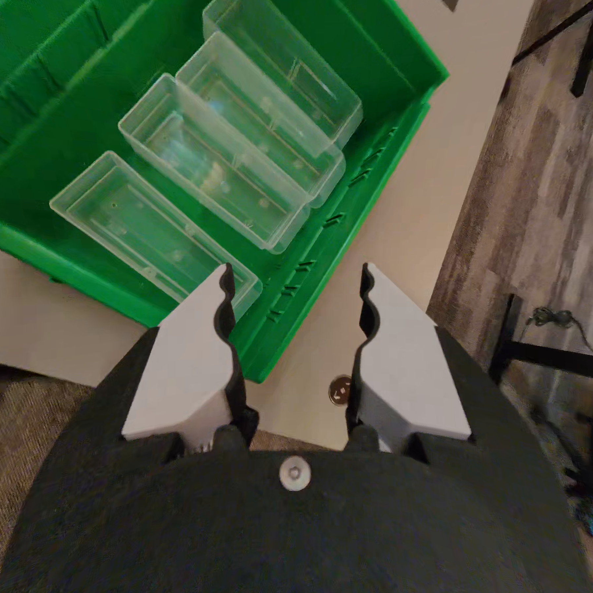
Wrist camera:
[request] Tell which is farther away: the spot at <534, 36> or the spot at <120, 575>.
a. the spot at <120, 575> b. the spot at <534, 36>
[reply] b.
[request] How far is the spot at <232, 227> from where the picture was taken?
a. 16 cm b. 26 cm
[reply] b.
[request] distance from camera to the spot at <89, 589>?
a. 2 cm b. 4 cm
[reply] b.
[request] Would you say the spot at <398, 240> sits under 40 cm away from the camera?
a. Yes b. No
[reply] a.
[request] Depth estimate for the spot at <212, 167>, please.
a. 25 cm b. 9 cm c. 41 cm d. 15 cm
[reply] a.
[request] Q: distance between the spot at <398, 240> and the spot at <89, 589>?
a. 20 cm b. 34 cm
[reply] b.
